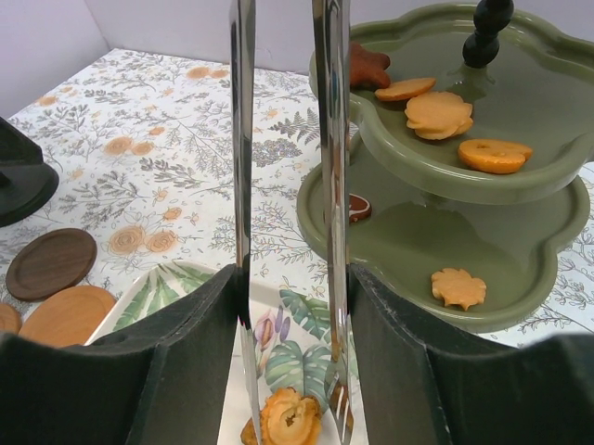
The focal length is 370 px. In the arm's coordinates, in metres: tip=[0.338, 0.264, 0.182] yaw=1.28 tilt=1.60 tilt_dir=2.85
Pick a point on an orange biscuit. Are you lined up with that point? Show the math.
Orange biscuit: pixel (290, 419)
Where the gripper would land, going straight down: (319, 393)
Offset right in the image ≈ -0.019 m
Offset up in the image ≈ -0.021 m
Image right, in the arm's axes = (cos(yaw), sin(yaw)) = (cos(1.28), sin(1.28)) = (0.287, 0.958)
Image up, in the arm's axes = (-sin(yaw), cos(yaw)) = (-0.958, 0.287)
Move = offset right × image right + offset up × image up = -0.019 × (0.287, 0.958) + (-0.021) × (-0.958, 0.287) = (0.015, -0.024) m
Target = tip + move = (0.338, 0.264) + (0.015, -0.024) = (0.353, 0.240) m
Length of the move = √(0.015² + (-0.024)²) = 0.028 m
Lined up (within 0.02 m)? 0.028 ≥ 0.02, so no
